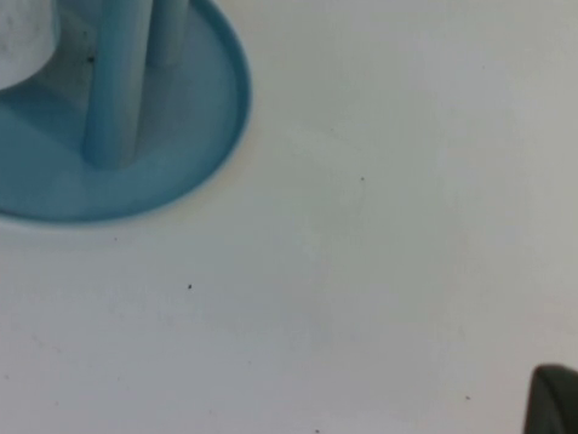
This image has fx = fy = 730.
true distance the spot at <222, 32> to the spot at <144, 13> (meters) ... 0.129
distance camera to the spot at <503, 220> (meters) ... 0.412
camera-to-spot at <434, 273> distance (meters) ... 0.378
nearer item, the spot at <9, 253> vs the spot at <222, 32> ... spot at <9, 253>
3D dist the spot at <434, 273> to the spot at <244, 224> (meters) ... 0.102
viewer distance to the spot at <179, 406> (meters) ... 0.303
